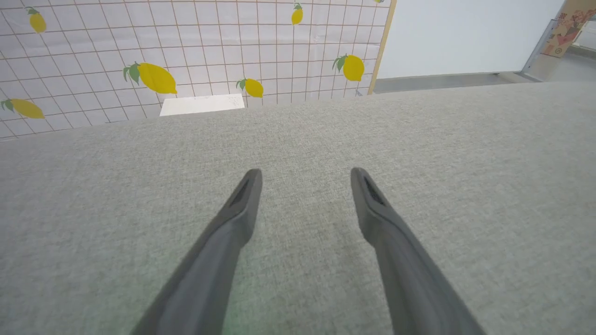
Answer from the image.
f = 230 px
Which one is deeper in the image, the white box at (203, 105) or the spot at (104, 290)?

The white box at (203, 105) is farther.

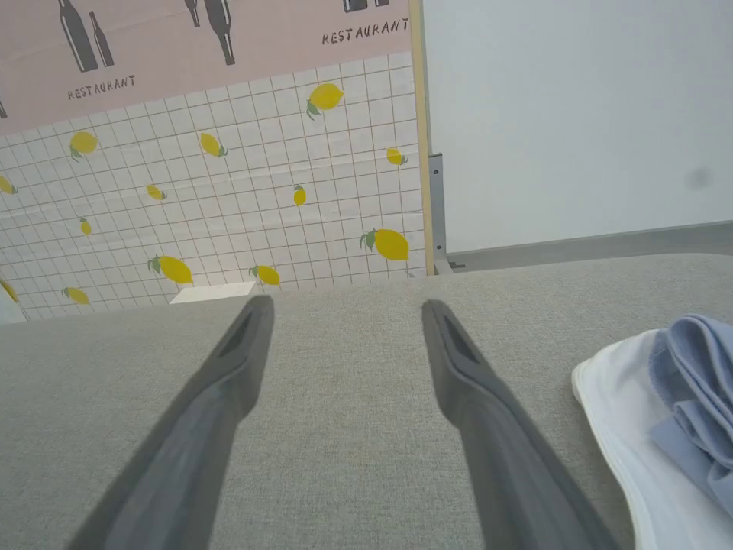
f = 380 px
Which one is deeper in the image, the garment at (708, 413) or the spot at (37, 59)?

The spot at (37, 59) is farther.

